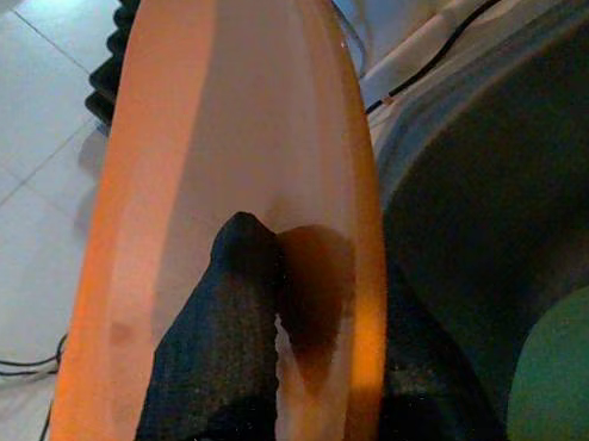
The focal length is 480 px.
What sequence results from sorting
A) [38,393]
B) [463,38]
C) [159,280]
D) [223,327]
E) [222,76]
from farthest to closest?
[38,393], [463,38], [159,280], [222,76], [223,327]

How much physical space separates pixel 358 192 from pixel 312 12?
1.47 inches

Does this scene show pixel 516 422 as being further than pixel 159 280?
Yes

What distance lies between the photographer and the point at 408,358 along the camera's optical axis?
0.063 meters

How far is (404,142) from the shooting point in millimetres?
416

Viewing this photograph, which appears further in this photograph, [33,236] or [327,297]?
[33,236]

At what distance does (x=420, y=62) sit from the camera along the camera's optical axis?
0.481 meters

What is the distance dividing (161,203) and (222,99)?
5.9 cm

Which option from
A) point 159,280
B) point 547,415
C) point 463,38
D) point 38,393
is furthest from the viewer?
point 38,393

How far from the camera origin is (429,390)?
5.9cm

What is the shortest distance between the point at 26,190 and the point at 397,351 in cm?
94.0

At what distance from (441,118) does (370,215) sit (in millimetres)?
347

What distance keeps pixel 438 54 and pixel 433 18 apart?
3.4 centimetres

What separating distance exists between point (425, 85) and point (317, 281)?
427 mm

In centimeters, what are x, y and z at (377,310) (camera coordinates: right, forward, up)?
(1.1, 6.5, -1.2)

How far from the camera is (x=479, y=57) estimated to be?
15.49 inches

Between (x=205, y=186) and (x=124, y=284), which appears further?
(x=124, y=284)

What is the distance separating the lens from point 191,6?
17.2 cm

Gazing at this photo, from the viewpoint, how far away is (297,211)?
0.091 metres

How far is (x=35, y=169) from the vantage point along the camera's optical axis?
86.5 cm

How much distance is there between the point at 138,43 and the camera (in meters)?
0.215

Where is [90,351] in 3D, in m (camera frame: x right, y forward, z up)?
(-0.094, 0.216, -0.060)

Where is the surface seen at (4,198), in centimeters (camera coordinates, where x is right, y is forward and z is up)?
(-52.6, 83.3, 4.0)
